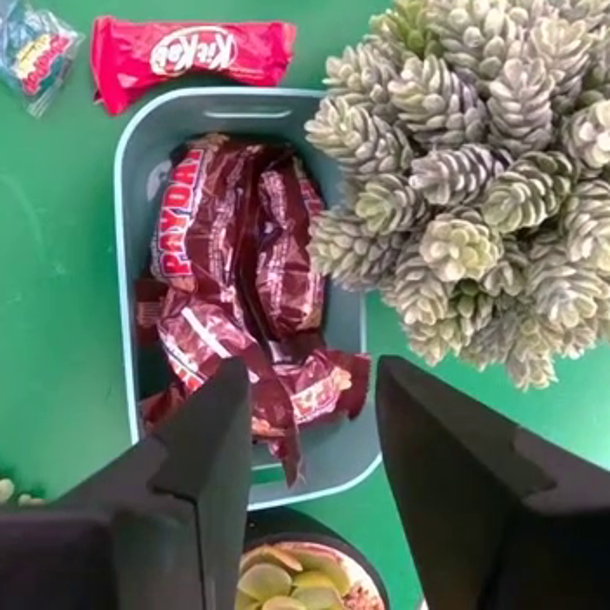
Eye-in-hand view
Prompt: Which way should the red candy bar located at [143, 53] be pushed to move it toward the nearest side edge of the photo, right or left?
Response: Left

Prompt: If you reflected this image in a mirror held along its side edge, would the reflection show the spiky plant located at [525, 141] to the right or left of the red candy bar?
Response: Left

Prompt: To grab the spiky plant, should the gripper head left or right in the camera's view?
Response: Right

